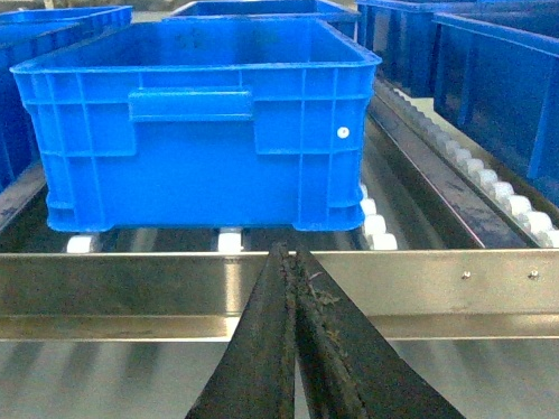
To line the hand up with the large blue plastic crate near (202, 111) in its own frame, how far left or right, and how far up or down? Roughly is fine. Move the gripper 46 mm left and 80 mm down.
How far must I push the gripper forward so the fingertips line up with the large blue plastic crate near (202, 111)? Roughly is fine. Approx. 263 mm.
